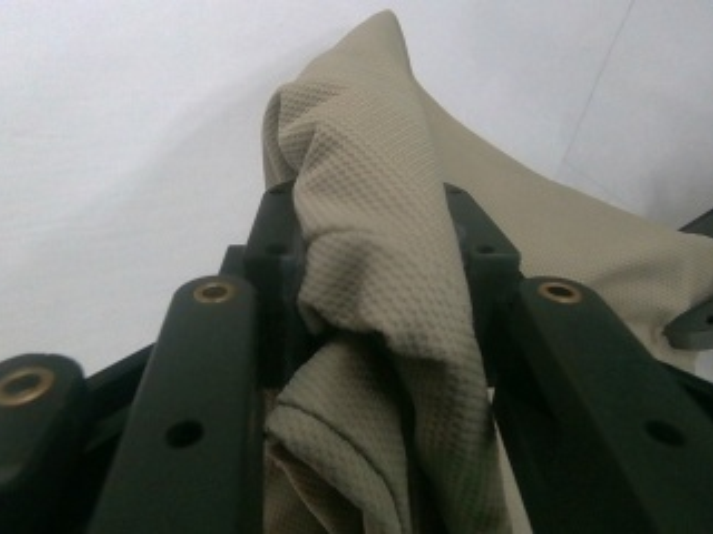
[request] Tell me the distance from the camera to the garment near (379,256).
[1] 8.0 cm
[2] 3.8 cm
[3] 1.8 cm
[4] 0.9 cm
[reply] 1
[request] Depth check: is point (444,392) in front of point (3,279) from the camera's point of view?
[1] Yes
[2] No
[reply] 1
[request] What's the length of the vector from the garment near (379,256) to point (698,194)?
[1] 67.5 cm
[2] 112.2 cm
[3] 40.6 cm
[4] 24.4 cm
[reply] 4
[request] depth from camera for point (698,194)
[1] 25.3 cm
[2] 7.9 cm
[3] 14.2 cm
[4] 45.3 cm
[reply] 1
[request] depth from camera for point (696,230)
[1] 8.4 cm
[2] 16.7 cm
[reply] 2
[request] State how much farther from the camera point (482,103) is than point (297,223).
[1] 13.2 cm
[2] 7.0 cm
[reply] 1
